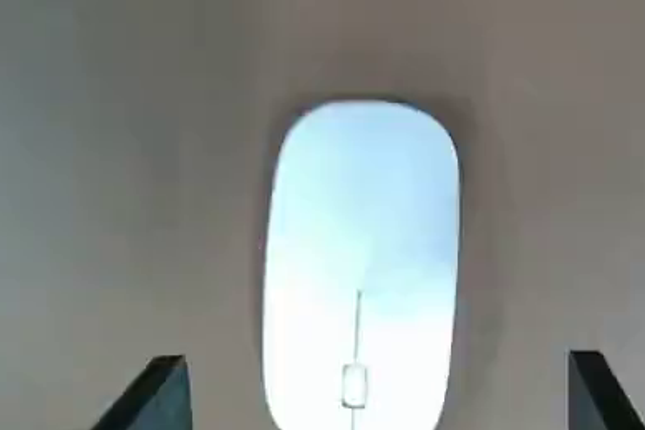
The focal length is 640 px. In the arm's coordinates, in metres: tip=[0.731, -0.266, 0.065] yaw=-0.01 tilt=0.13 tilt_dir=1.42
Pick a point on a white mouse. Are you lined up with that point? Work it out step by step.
White mouse: pixel (363, 273)
Spot straight below the gripper: (390, 310)
Offset right in the image ≈ -0.008 m
Offset up in the image ≈ 0.012 m
Image right, in the arm's axes = (cos(yaw), sin(yaw)) = (cos(-0.01), sin(-0.01)) = (1.000, -0.010)
Image up, in the arm's axes = (-sin(yaw), cos(yaw)) = (0.010, 1.000)
Move = offset right × image right + offset up × image up = -0.008 × (1.000, -0.010) + 0.012 × (0.010, 1.000) = (-0.008, 0.012) m
Goal = tip + move = (0.731, -0.266) + (-0.008, 0.012) = (0.723, -0.254) m
Length of the move = √((-0.008)² + 0.012²) = 0.014 m
Lined up (within 0.02 m)? 0.014 < 0.02, so yes
